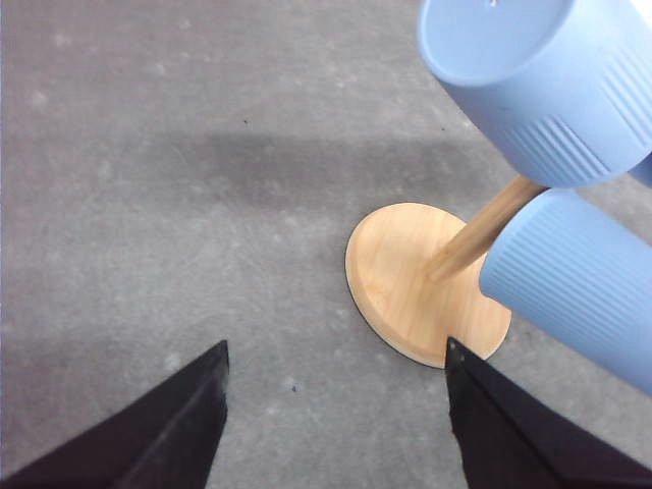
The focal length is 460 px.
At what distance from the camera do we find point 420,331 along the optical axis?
0.358 meters

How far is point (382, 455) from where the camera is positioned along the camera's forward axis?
12.18 inches

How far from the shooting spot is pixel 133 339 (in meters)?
0.296

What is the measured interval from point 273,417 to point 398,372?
0.329 feet

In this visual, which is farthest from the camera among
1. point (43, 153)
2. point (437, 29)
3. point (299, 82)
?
point (299, 82)

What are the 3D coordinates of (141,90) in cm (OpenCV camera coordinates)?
(-17.3, -13.4, 40.7)

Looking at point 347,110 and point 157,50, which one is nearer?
point 157,50

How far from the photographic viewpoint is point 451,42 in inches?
6.68

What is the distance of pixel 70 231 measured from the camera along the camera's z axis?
1.046 ft

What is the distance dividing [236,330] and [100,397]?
90 mm

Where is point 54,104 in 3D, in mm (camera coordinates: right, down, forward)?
(-226, -111, 369)

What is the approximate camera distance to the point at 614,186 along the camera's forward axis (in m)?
0.590

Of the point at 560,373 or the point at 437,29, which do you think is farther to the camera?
the point at 560,373

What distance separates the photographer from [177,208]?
0.357m

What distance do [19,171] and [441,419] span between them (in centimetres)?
35.0

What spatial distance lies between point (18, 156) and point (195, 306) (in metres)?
0.170

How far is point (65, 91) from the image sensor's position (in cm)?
38.0

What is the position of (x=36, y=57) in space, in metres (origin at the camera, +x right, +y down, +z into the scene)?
(-0.253, -0.156, 0.387)

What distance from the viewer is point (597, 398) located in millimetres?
397

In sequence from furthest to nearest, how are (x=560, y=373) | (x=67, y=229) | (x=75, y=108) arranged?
(x=560, y=373), (x=75, y=108), (x=67, y=229)

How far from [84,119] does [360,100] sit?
10.58 inches

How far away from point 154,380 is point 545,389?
0.302 meters

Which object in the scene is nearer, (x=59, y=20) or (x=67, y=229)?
(x=67, y=229)
